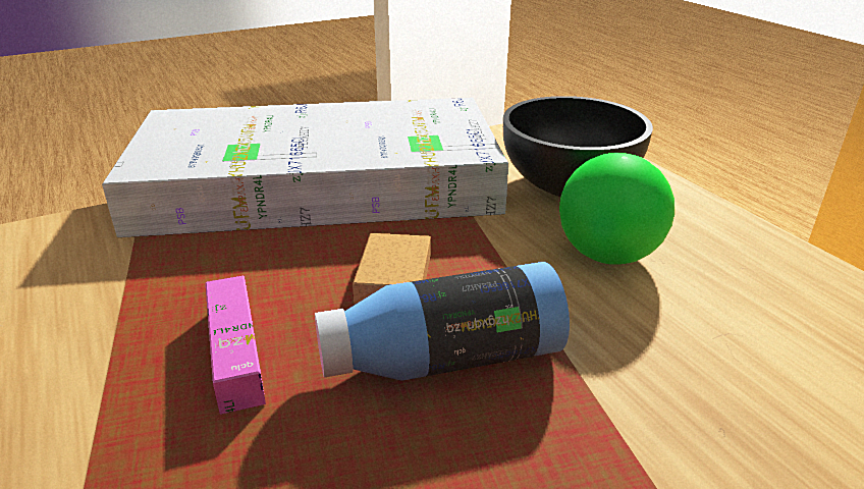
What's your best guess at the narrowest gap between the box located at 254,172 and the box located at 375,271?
Approximately 38 mm.

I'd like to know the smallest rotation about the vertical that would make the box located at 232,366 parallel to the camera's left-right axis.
Approximately 71°.

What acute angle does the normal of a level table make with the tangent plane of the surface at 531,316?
Approximately 32°.

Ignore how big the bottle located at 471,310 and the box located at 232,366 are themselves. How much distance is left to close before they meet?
Approximately 27 mm.

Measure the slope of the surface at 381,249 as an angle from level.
Approximately 0°.

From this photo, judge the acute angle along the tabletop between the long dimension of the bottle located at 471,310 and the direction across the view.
Approximately 15°.

